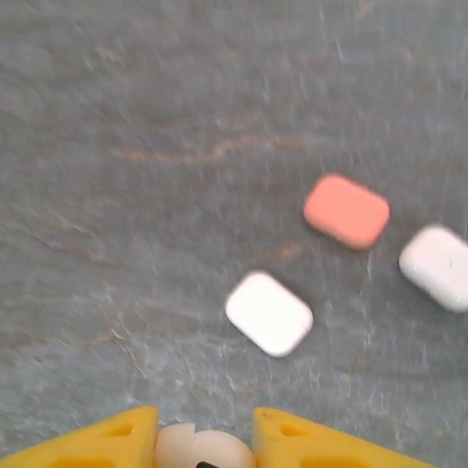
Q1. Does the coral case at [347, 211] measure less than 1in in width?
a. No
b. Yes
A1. a. No

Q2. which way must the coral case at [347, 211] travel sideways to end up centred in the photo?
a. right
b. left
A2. b. left

